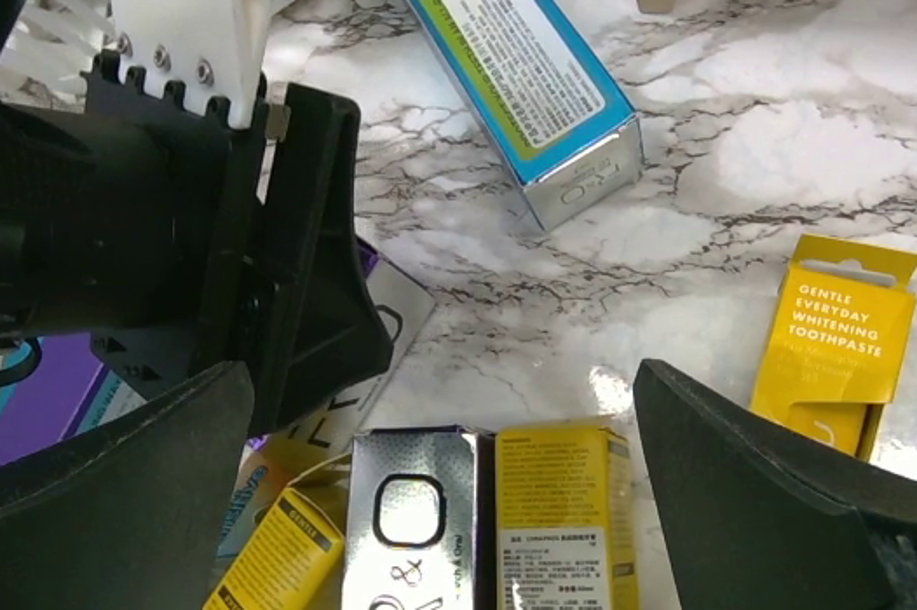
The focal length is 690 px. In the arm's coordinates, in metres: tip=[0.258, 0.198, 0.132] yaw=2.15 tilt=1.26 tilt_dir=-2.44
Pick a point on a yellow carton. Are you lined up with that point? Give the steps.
Yellow carton: pixel (563, 478)
Going straight down, the gripper lands at: (538, 436)
Gap right in the picture ≈ 0.008 m
Gap up in the picture ≈ -0.014 m
Picture right, in the arm's axes = (cos(yaw), sin(yaw)) = (cos(2.15), sin(2.15)) = (-0.547, 0.837)
Picture up, in the arm's axes = (-sin(yaw), cos(yaw)) = (-0.837, -0.547)
Move = gap right · picture right + gap up · picture up = 0.008 · (-0.547, 0.837) + (-0.014) · (-0.837, -0.547) = (0.007, 0.014) m
New position = tip + move = (0.258, 0.198) + (0.007, 0.014) = (0.265, 0.212) m
Length of the move = √(0.007² + 0.014²) = 0.016 m
Lined up (within 0.02 m)? 0.016 < 0.02, so yes
